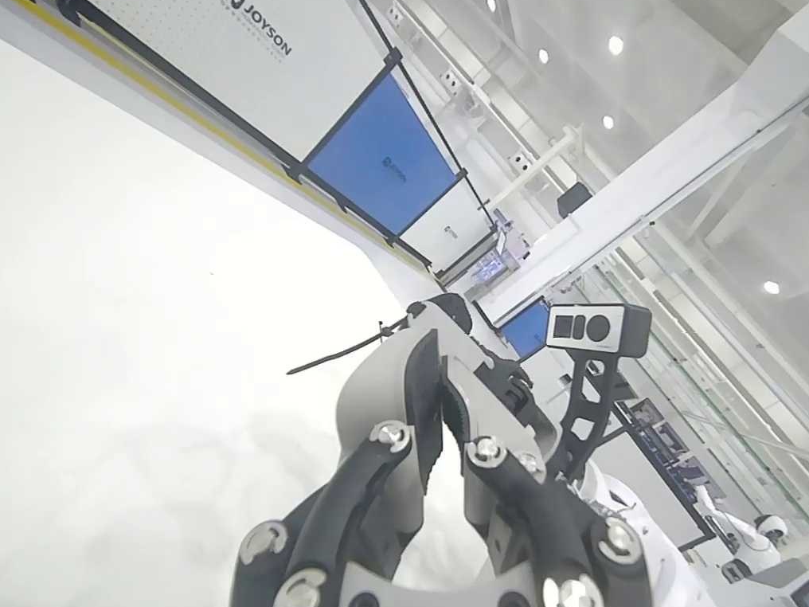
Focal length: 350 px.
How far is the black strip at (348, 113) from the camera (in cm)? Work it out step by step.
Real size ≈ 72.3 cm
Opposite edges: (307, 166), (399, 51)
Size in pixels = √((399 - 307)² + (166 - 51)²) = 147 px
Depth = focal length × real size / size in pixels = 350 × 72.3 / 147 = 172.1 cm
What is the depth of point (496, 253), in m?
3.479
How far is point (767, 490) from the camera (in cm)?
419.2
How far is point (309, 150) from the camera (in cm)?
186.7
